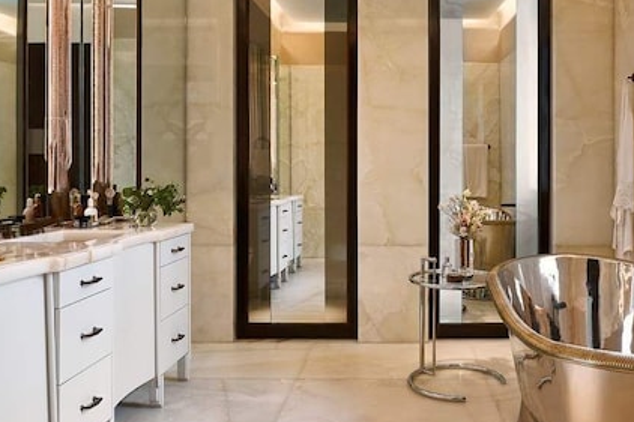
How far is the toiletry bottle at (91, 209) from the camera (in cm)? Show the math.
Edge pixels: (90, 193), (90, 225)
Actual size ≈ 15.8 cm
Size in the image = 225 - 193 = 32 px
Focal length ≈ 650 px
Depth = focal length × actual size / size in the image = 650 × 15.8 / 32 = 320.9 cm
